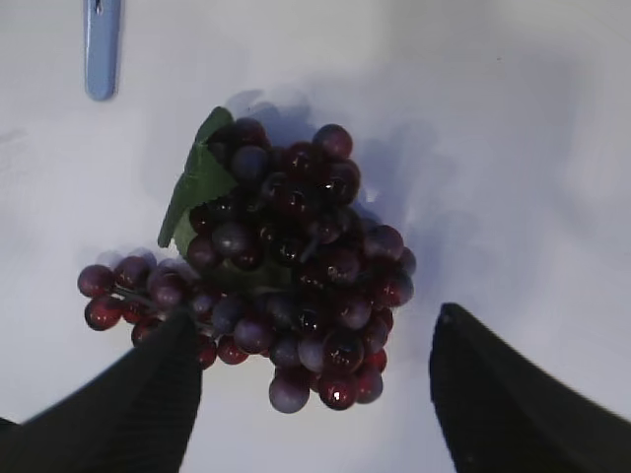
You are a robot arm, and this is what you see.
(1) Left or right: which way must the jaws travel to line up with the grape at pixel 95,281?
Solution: Left.
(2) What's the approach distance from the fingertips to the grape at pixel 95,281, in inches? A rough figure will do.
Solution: 5in.
